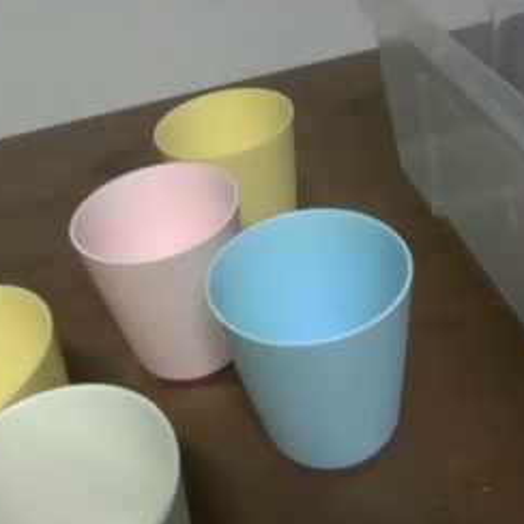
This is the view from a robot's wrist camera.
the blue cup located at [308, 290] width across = 6 cm
